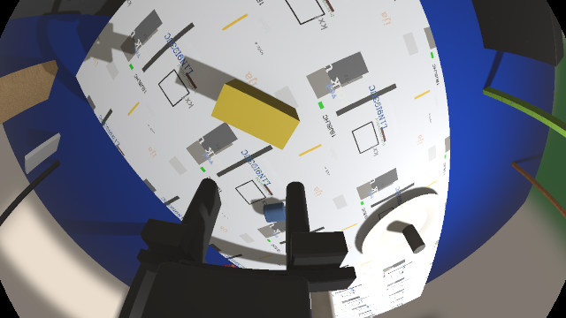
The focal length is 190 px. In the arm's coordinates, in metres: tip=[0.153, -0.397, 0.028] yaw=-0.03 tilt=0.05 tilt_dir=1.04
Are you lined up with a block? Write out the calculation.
Block: pixel (256, 113)
Spot straight below the gripper: (264, 127)
Offset right in the picture ≈ -0.008 m
Offset up in the picture ≈ 0.016 m
Picture right, in the arm's axes = (cos(yaw), sin(yaw)) = (cos(-0.03), sin(-0.03)) = (1.000, -0.030)
Picture up, in the arm's axes = (-sin(yaw), cos(yaw)) = (0.030, 1.000)
Move = offset right * picture right + offset up * picture up = -0.008 * (1.000, -0.030) + 0.016 * (0.030, 1.000) = (-0.008, 0.016) m
Target = tip + move = (0.153, -0.397) + (-0.008, 0.016) = (0.145, -0.381) m
Distance to move = sqrt((-0.008)^2 + 0.016^2) = 0.018 m
Lined up (within 0.02 m)? 0.018 < 0.02, so yes
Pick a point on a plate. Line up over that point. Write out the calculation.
Plate: pixel (394, 223)
Spot straight below the gripper: (264, 127)
Offset right in the picture ≈ 0.295 m
Offset up in the picture ≈ -0.241 m
Picture right, in the arm's axes = (cos(yaw), sin(yaw)) = (cos(-0.03), sin(-0.03)) = (1.000, -0.030)
Picture up, in the arm's axes = (-sin(yaw), cos(yaw)) = (0.030, 1.000)
Move = offset right * picture right + offset up * picture up = 0.295 * (1.000, -0.030) + (-0.241) * (0.030, 1.000) = (0.288, -0.250) m
Target = tip + move = (0.153, -0.397) + (0.288, -0.250) = (0.441, -0.647) m
Distance to move = sqrt(0.288^2 + (-0.250)^2) = 0.381 m
Lined up before moving (within 0.02 m)? 0.381 >= 0.02, so no
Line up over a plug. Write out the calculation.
Plug: pixel (274, 212)
Spot straight below the gripper: (264, 127)
Offset right in the picture ≈ 0.012 m
Offset up in the picture ≈ -0.165 m
Picture right, in the arm's axes = (cos(yaw), sin(yaw)) = (cos(-0.03), sin(-0.03)) = (1.000, -0.030)
Picture up, in the arm's axes = (-sin(yaw), cos(yaw)) = (0.030, 1.000)
Move = offset right * picture right + offset up * picture up = 0.012 * (1.000, -0.030) + (-0.165) * (0.030, 1.000) = (0.007, -0.165) m
Target = tip + move = (0.153, -0.397) + (0.007, -0.165) = (0.160, -0.562) m
Distance to move = sqrt(0.007^2 + (-0.165)^2) = 0.165 m
Lined up before moving (within 0.02 m)? 0.165 >= 0.02, so no
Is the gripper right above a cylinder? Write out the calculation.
Cylinder: pixel (413, 238)
Spot straight below the gripper: (264, 127)
Offset right in the picture ≈ 0.343 m
Offset up in the picture ≈ -0.260 m
Picture right, in the arm's axes = (cos(yaw), sin(yaw)) = (cos(-0.03), sin(-0.03)) = (1.000, -0.030)
Picture up, in the arm's axes = (-sin(yaw), cos(yaw)) = (0.030, 1.000)
Move = offset right * picture right + offset up * picture up = 0.343 * (1.000, -0.030) + (-0.260) * (0.030, 1.000) = (0.335, -0.270) m
Target = tip + move = (0.153, -0.397) + (0.335, -0.270) = (0.488, -0.667) m
Distance to move = sqrt(0.335^2 + (-0.270)^2) = 0.430 m
Lined up (within 0.02 m)? 0.430 >= 0.02, so no
